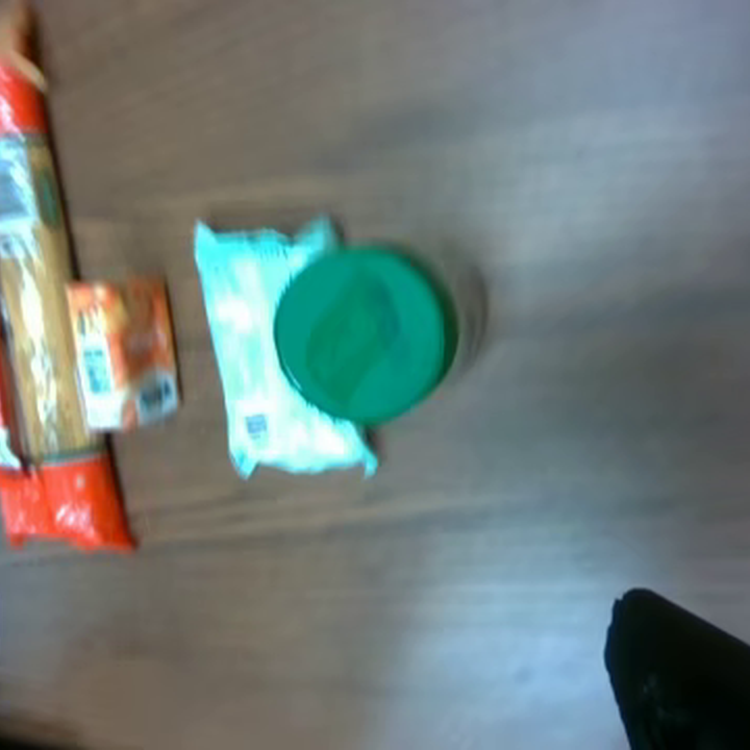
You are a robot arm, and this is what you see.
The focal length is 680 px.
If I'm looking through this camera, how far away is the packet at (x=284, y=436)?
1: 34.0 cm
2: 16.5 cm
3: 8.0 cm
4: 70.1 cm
1
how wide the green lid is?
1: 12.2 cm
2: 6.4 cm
2
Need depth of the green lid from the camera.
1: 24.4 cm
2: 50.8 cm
1
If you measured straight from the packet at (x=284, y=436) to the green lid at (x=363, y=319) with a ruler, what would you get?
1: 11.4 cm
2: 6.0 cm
1
